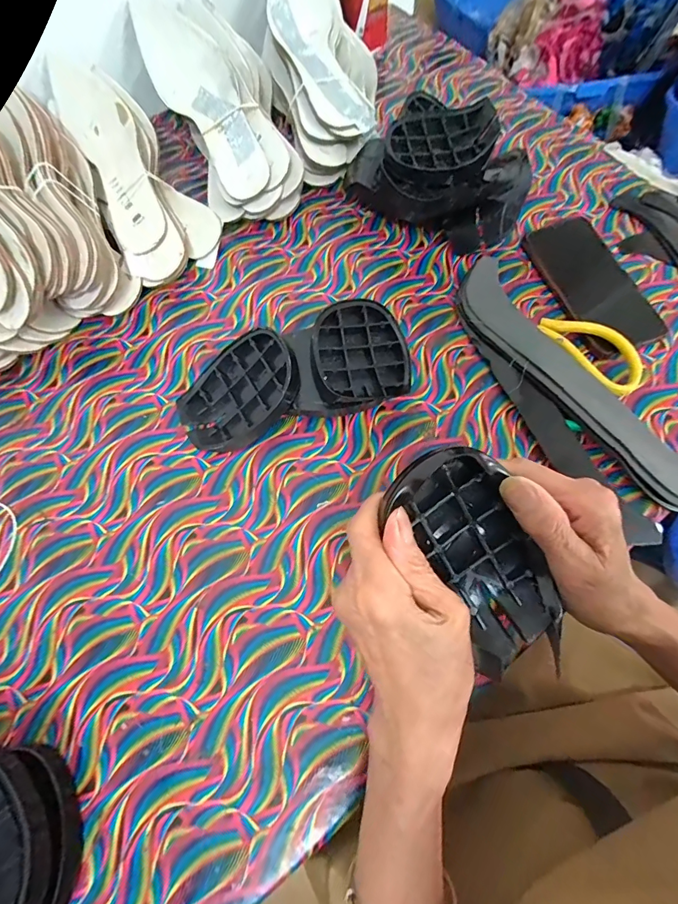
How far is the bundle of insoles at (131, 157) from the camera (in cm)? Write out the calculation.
Edges: (52, 53), (165, 283)
True size: about 27.7 cm
Size in the image = sqrt((165 - 52)^2 + (283 - 53)^2) = 256 px
Focal length: about 420 px
Distance from the camera = focal length * true size / size in the image = 420 * 27.7 / 256 = 45.4 cm
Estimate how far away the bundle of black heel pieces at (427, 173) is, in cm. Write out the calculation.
Edges: (362, 147), (515, 224)
True size: about 18.6 cm
Size in the image = sqrt((515 - 362)^2 + (224 - 147)^2) = 171 px
Distance from the camera = focal length * true size / size in the image = 420 * 18.6 / 171 = 45.7 cm
